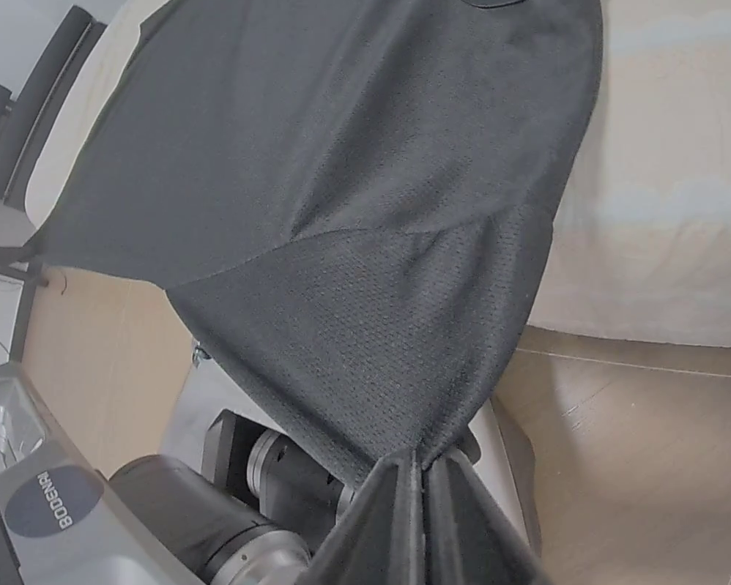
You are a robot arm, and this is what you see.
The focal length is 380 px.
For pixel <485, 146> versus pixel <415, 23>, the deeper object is pixel <415, 23>.
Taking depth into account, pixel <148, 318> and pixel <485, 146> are 120.5 cm apart.
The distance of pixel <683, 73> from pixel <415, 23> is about 13.6 cm.
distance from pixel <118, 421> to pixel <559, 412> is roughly 126.7 cm
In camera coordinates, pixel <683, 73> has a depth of 10.2 cm.
